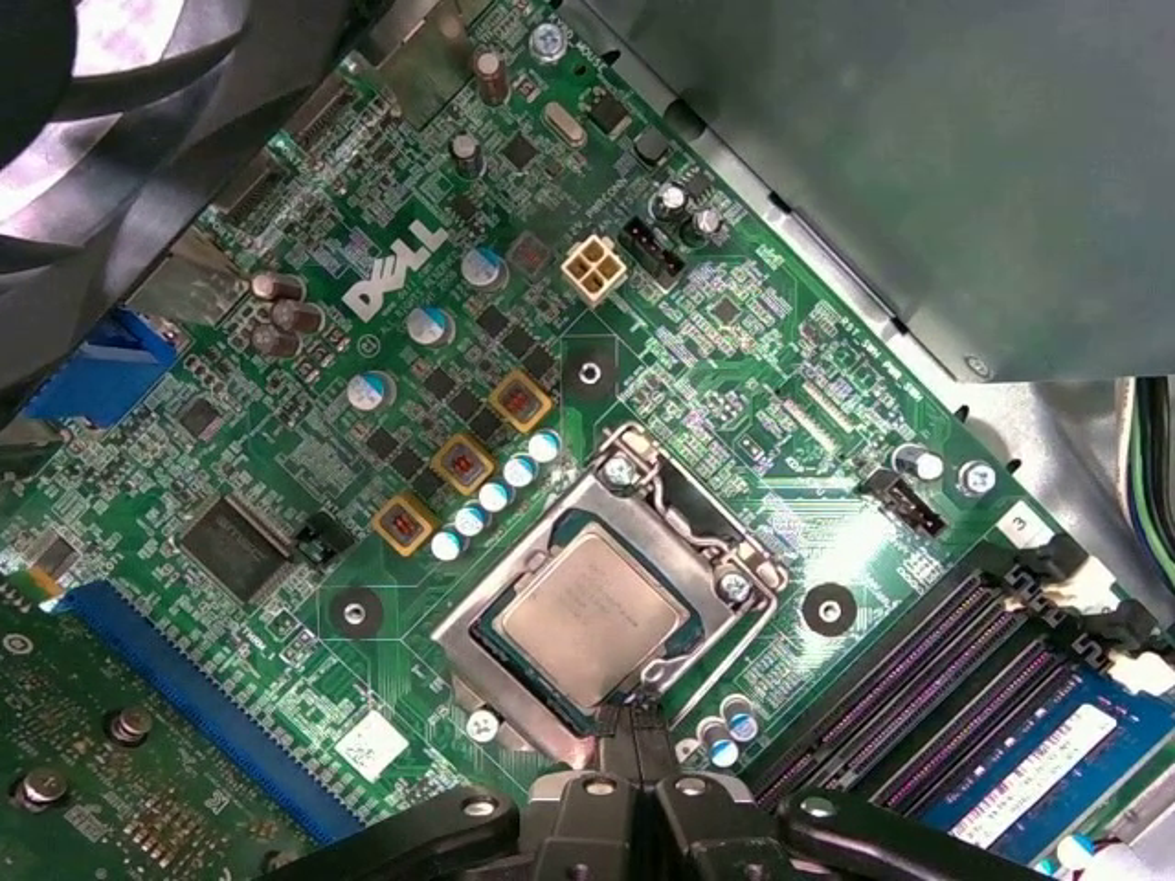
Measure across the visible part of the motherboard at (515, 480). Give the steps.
True size: about 16.3 cm
Edges: (243, 753), (769, 228)
Size in pixels = sqrt((769 - 243)^2 + (753 - 228)^2) = 743 px
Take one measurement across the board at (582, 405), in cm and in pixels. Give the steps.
True size: about 16.0 cm
Edges: (263, 725), (764, 224)
Size in pixels = sqrt((764 - 263)^2 + (725 - 224)^2) = 709 px
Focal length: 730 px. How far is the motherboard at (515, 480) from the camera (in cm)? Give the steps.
Depth = focal length * true size / size in pixels = 730 * 16.3 / 743 = 16.0 cm
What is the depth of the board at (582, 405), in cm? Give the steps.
Depth = focal length * true size / size in pixels = 730 * 16.0 / 709 = 16.5 cm
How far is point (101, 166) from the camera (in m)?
0.105
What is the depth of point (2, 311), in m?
0.100
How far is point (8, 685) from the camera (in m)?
0.128
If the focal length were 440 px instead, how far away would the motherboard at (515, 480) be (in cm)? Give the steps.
Depth = focal length * true size / size in pixels = 440 * 16.3 / 743 = 9.7 cm
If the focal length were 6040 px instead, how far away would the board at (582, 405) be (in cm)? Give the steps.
Depth = focal length * true size / size in pixels = 6040 * 16.0 / 709 = 136.3 cm
